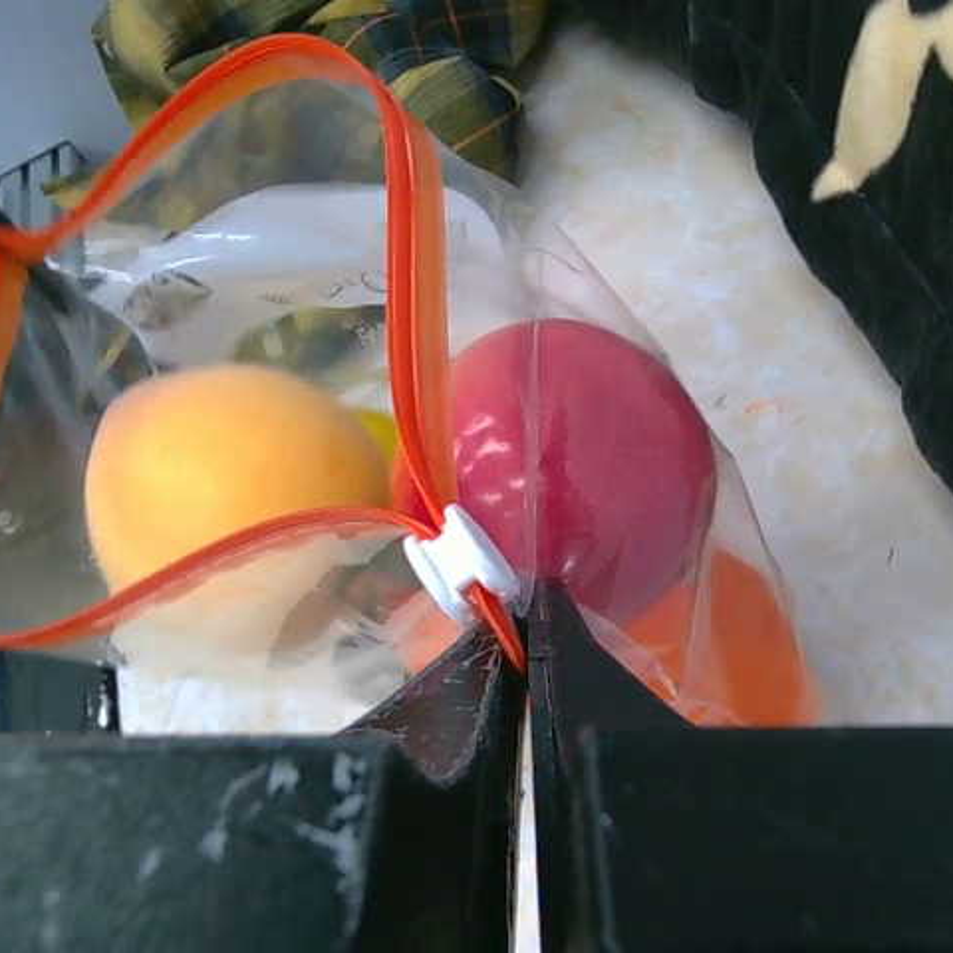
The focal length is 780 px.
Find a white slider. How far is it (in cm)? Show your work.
Position in the image: (457, 562)
Endpoints: (427, 590), (493, 544)
Span in the image = √((493 - 427)² + (590 - 544)²) = 80 px
Physical span ≈ 1.3 cm
Distance = focal length · physical span / span in the image = 780 · 1.3 / 80 = 12.7 cm
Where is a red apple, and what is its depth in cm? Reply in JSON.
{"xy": [572, 467], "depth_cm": 15.5}
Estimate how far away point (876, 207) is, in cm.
30.2
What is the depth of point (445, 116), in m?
0.418
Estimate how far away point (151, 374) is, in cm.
21.4
